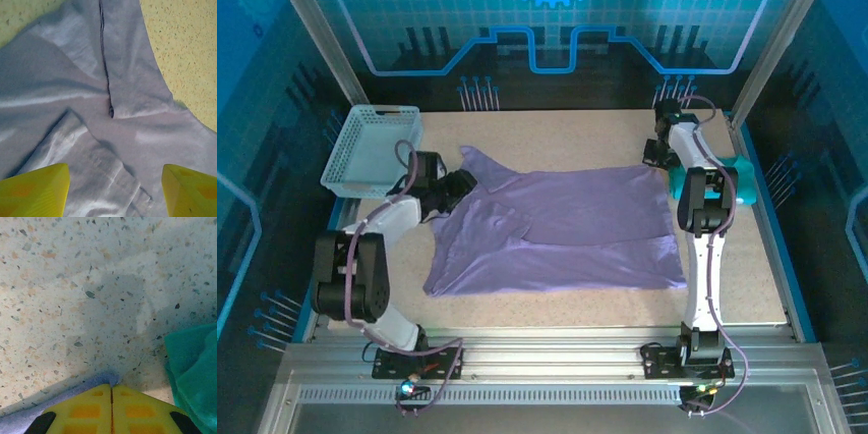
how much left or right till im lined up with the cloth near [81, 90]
Left by 3.4 cm
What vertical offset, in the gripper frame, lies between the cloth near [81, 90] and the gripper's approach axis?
Up by 0.9 cm
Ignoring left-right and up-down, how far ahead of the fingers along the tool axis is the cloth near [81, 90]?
Approx. 9.6 cm
